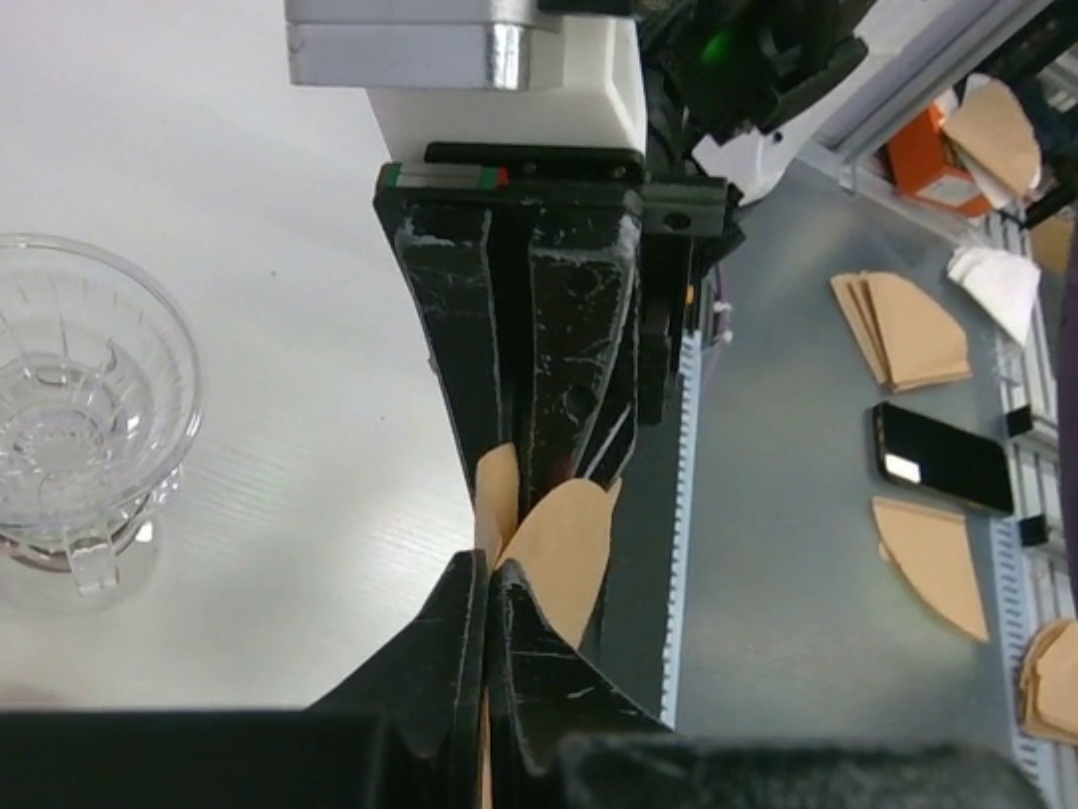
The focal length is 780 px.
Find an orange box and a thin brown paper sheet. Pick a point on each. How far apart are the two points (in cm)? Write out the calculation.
Orange box: pixel (929, 170), depth ≈ 83.8 cm
Thin brown paper sheet: pixel (991, 128), depth ≈ 84.5 cm
Offset in the image plane ≈ 8.8 cm
Depth offset = 84.5 - 83.8 = 0.7 cm
Straight-line distance = sqrt(offset in the image plane^2 + depth offset^2) = sqrt(8.8^2 + 0.7^2) = 8.8 cm
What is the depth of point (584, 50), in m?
0.14
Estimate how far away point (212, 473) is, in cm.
47.8
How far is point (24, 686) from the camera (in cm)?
40.2
